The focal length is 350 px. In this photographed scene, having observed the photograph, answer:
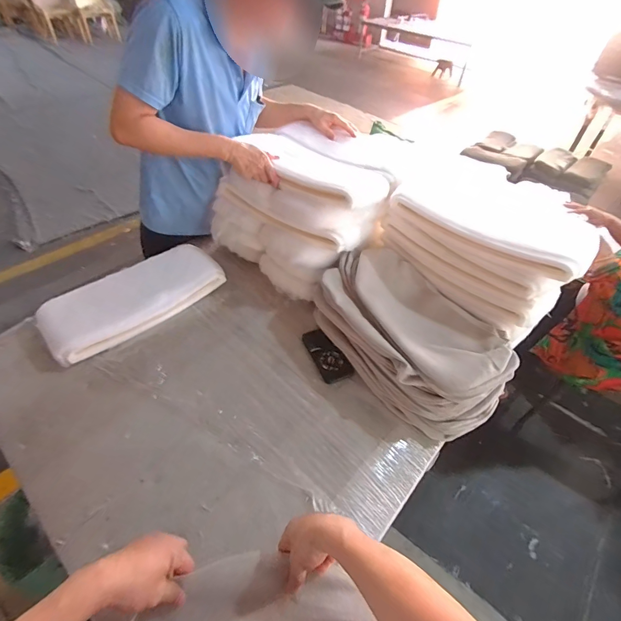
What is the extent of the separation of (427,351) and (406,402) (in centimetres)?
12.3

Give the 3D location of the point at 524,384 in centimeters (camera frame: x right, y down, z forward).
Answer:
(93.1, 32.2, 154.1)

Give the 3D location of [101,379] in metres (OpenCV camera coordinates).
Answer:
(-0.498, 0.164, 0.847)

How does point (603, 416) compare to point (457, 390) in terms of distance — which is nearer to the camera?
point (457, 390)

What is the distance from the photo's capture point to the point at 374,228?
103.7cm

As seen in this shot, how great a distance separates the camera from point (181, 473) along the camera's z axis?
0.706 m

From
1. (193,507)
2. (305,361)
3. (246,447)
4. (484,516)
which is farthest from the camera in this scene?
(484,516)

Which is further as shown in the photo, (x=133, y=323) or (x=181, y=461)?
(x=133, y=323)

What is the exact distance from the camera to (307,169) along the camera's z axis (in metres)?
0.991

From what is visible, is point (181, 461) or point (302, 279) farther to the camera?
point (302, 279)

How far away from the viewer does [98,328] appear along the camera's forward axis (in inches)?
34.74

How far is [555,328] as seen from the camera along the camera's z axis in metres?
1.329

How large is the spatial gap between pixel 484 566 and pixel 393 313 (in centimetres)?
112.7

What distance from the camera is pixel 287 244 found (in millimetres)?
948

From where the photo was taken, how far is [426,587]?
380 millimetres

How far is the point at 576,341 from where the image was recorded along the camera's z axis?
4.178 feet

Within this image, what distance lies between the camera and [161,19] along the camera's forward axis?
73.6cm

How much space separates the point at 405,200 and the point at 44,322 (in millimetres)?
944

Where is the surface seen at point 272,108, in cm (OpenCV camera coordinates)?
(-12.4, -66.2, 116.3)

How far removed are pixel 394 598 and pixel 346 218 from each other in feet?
2.593

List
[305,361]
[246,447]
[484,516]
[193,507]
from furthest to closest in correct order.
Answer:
[484,516] → [305,361] → [246,447] → [193,507]

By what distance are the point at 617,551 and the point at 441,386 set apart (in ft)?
4.009

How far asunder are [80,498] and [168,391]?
25.0 cm
